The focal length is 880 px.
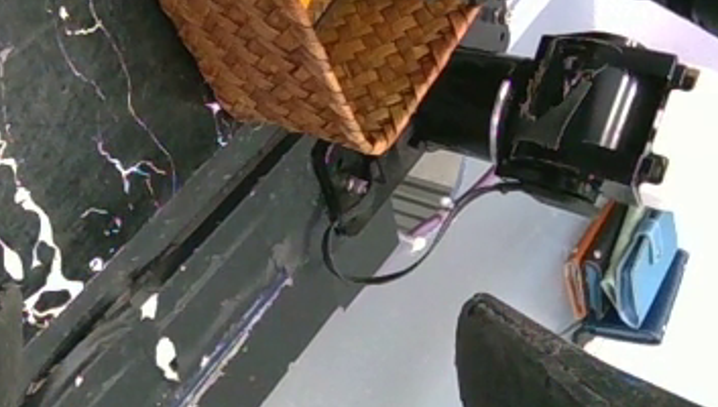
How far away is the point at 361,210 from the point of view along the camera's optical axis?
52.0cm

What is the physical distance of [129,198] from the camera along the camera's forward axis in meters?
0.365

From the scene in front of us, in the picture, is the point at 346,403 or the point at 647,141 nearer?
the point at 647,141

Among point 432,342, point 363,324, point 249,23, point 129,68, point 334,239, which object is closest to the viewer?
point 249,23

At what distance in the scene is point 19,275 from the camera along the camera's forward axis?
1.068 feet

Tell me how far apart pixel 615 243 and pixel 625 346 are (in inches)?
7.25

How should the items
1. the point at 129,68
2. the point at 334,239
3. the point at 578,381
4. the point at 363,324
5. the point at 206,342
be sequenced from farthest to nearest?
the point at 363,324
the point at 334,239
the point at 206,342
the point at 129,68
the point at 578,381

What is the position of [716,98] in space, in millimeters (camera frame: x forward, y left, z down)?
(438, -167, -50)

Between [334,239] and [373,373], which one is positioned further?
[373,373]

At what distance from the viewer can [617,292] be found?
855 mm

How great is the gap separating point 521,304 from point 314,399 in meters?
0.305

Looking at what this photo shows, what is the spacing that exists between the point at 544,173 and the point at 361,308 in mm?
156

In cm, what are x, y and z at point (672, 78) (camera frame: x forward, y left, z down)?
(44.5, -14.9, -6.0)

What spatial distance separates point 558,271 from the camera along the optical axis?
84.4 centimetres

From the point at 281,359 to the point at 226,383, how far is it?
46 millimetres

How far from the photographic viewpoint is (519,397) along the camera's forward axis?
12.0cm

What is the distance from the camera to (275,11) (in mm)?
308

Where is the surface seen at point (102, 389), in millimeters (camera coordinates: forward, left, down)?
(385, 115, 84)

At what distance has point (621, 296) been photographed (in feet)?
2.814

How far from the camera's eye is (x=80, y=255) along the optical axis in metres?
0.350

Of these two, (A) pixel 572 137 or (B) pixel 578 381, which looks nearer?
(B) pixel 578 381

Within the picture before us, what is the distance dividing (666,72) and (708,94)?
0.072 feet

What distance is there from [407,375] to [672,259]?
39.5cm
